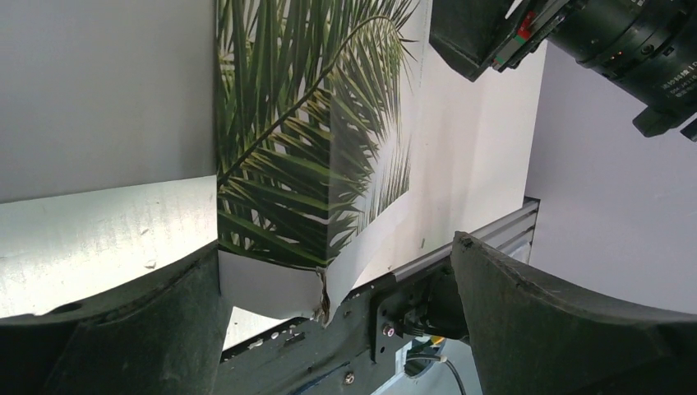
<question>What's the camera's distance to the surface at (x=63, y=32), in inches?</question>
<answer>Around 5.5 inches.</answer>
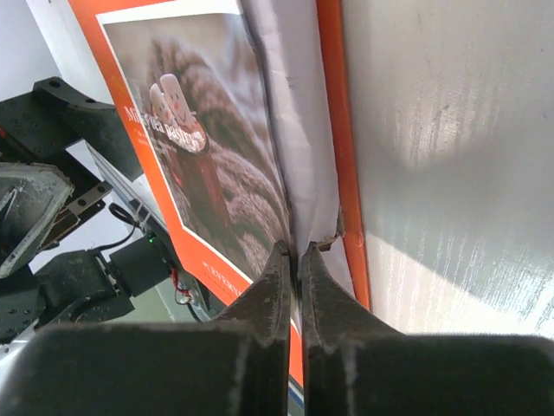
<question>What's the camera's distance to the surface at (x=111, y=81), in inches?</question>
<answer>Around 9.1 inches.</answer>
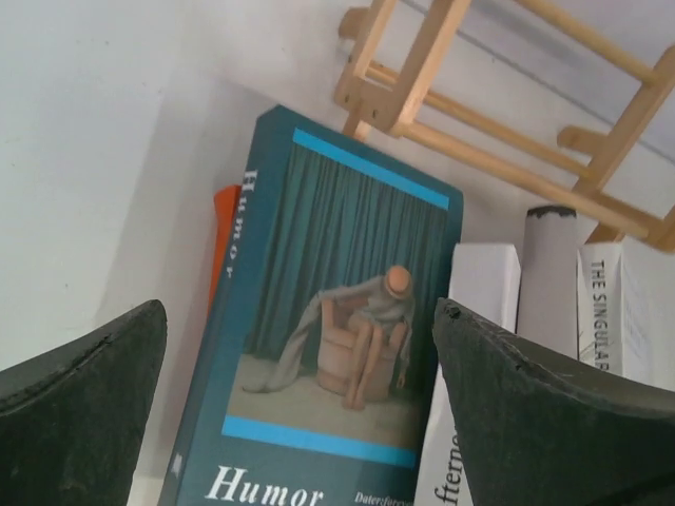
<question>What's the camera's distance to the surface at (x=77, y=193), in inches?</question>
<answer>Around 12.1 inches.</answer>
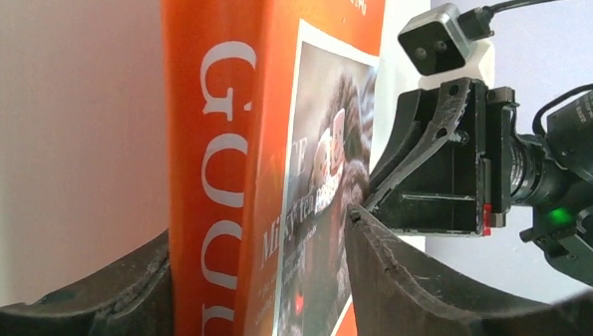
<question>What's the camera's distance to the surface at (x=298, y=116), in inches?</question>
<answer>Around 4.0 inches.</answer>
